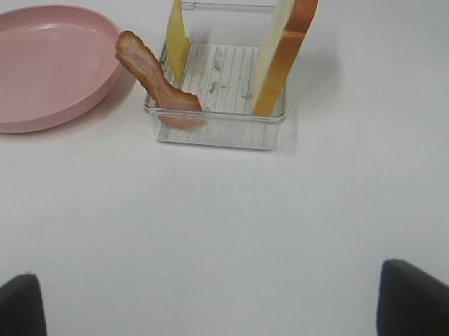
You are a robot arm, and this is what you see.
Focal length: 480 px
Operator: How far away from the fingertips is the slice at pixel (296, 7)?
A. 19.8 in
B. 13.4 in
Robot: B
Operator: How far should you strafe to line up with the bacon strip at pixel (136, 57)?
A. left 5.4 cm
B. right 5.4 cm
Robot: A
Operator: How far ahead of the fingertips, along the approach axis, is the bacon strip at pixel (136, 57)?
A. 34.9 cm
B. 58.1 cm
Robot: A
